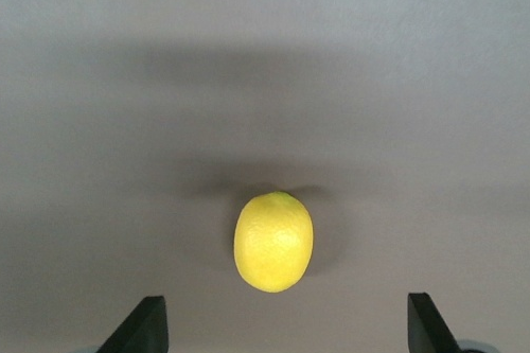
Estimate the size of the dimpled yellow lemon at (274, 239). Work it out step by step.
True size ≈ 7.1 cm
Endpoints: (274, 192), (274, 292)
Apparent size = 292 − 192 = 100 px
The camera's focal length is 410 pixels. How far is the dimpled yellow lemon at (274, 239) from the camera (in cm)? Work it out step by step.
Distance = focal length × true size / apparent size = 410 × 7.1 / 100 = 29.1 cm
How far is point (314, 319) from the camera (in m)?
0.362
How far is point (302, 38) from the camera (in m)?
0.295
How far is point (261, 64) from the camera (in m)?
0.301
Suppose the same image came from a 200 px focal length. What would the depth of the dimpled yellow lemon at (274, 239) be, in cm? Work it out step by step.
Distance = focal length × true size / apparent size = 200 × 7.1 / 100 = 14.2 cm
